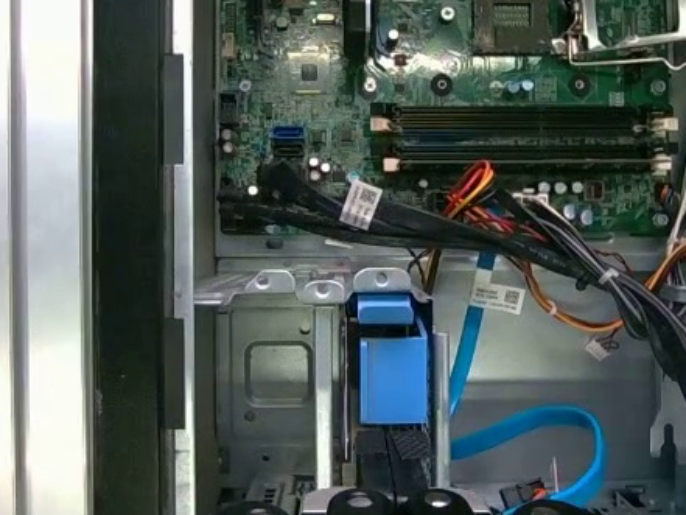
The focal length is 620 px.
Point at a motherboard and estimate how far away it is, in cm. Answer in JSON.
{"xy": [416, 28], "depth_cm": 33.3}
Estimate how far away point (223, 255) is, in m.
0.338
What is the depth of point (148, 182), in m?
0.172
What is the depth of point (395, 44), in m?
0.329
